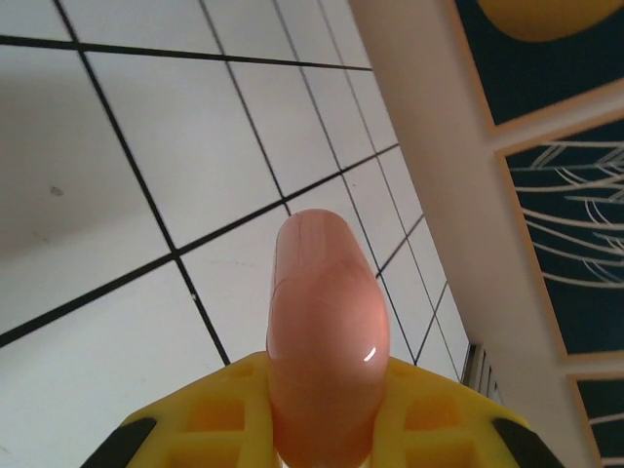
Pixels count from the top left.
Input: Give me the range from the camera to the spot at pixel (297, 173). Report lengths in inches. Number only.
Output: 11.3
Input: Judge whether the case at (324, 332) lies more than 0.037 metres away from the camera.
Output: Yep.
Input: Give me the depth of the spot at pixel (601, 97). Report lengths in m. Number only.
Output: 0.452
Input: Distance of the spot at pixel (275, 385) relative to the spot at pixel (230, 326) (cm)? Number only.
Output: 14.3
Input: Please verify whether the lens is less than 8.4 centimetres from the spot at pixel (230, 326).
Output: Nope.
